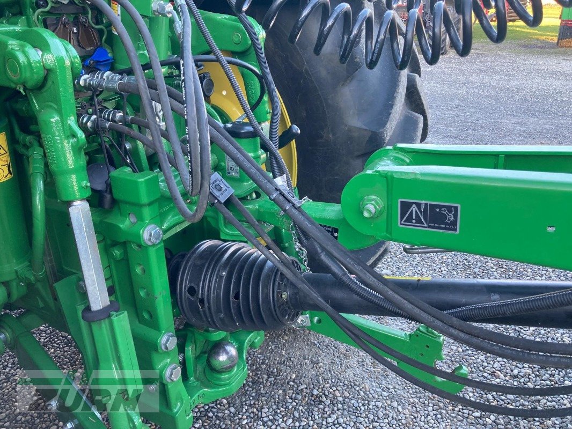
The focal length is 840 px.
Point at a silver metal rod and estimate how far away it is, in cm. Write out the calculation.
Position in the image: (88, 254)
Opposite edges: (77, 200), (100, 308)
Size in the image = √((100 - 77)² + (308 - 200)²) = 110 px
True size ≈ 28.2 cm
Depth = focal length · true size / size in the image = 840 · 28.2 / 110 = 215.3 cm
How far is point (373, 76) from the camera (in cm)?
277.7
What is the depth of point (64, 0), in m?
2.239
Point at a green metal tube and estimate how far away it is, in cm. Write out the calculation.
Position in the image: (37, 211)
Opposite edges: (36, 147), (39, 277)
Size in the image = √((39 - 36)² + (277 - 147)²) = 130 px
True size ≈ 34.5 cm
Depth = focal length · true size / size in the image = 840 · 34.5 / 130 = 222.9 cm
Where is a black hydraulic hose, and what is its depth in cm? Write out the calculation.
Position in the image: (149, 117)
Opposite edges: (103, 0), (194, 221)
Size in the image = √((194 - 103)² + (221 - 0)²) = 239 px
True size ≈ 58.8 cm
Depth = focal length · true size / size in the image = 840 · 58.8 / 239 = 206.7 cm
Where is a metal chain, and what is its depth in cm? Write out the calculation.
Position in the image: (299, 245)
Opposite edges: (300, 200), (304, 272)
Size in the image = √((304 - 300)² + (272 - 200)²) = 72 px
True size ≈ 21.0 cm
Depth = focal length · true size / size in the image = 840 · 21.0 / 72 = 245.0 cm
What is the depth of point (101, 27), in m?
2.351
